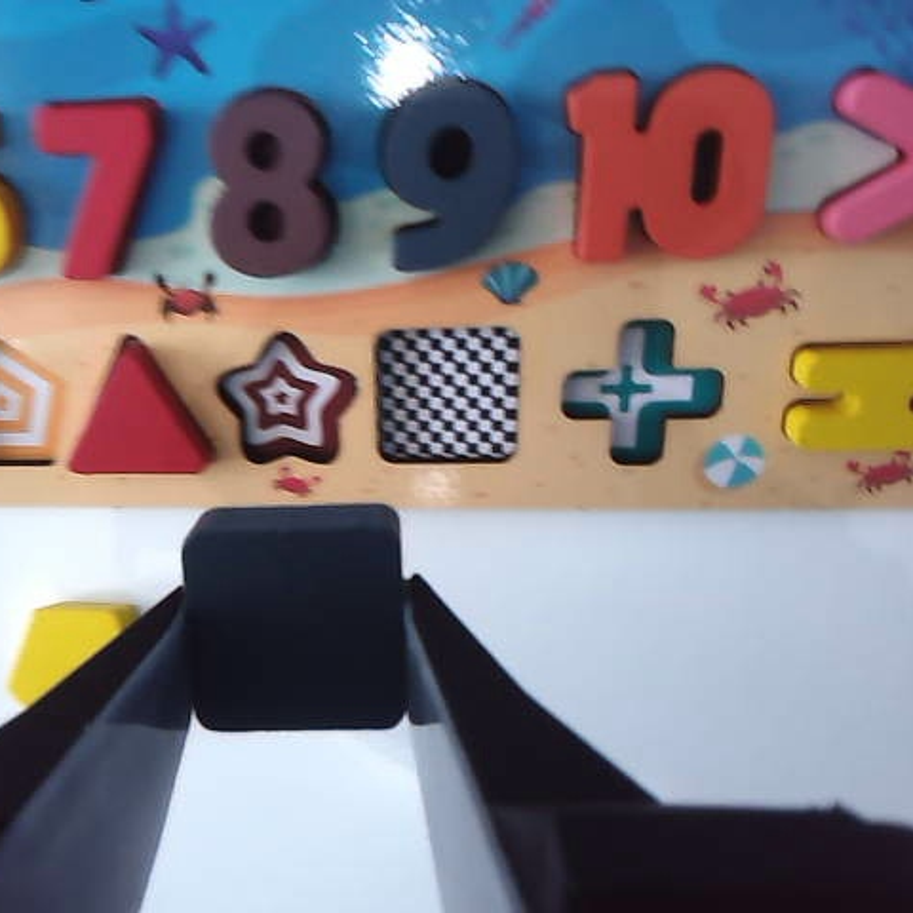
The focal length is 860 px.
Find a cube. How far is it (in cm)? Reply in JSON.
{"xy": [297, 615], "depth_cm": 11.2}
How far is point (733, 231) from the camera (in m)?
0.191
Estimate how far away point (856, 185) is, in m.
0.189
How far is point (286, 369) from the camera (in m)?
0.223
